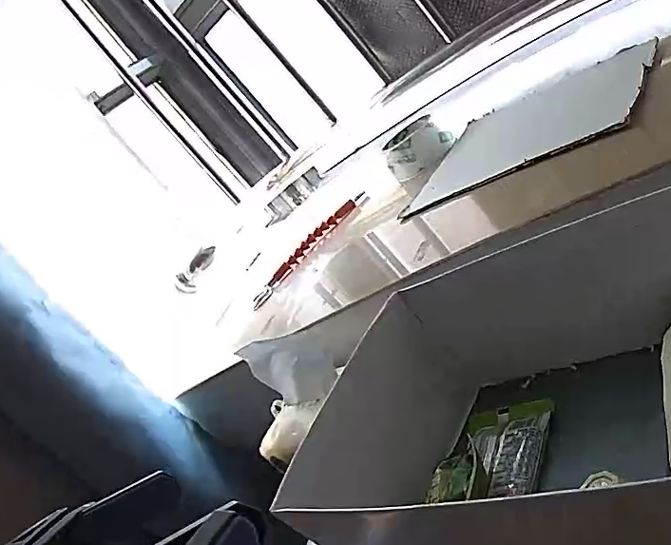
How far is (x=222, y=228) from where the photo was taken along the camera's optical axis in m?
1.00

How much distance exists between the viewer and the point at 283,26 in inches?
35.14

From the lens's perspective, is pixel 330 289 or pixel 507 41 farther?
pixel 507 41

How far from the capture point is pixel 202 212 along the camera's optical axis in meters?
1.05

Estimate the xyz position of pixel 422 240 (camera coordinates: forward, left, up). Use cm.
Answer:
(53.1, -7.9, 3.0)

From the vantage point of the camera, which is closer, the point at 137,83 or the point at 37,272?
the point at 37,272

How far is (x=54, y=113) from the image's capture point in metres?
0.87

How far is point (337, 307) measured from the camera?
21.86 inches

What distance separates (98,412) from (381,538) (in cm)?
49.2

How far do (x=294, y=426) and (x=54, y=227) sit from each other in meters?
0.49

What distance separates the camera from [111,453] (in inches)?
26.84

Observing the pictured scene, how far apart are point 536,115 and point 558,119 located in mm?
58

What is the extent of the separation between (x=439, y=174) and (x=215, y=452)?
46.3 cm

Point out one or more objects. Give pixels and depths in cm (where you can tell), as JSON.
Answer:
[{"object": "small jelly cup", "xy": [601, 481]}, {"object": "white open box", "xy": [553, 538], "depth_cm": 21.7}, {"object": "green snack packet", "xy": [506, 456], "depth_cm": 38.5}]

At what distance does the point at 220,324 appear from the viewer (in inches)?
35.69

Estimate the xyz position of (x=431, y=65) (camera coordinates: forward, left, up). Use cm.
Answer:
(81.2, -12.5, 30.4)

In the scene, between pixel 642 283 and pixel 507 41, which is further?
pixel 507 41

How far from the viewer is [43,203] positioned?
0.77m
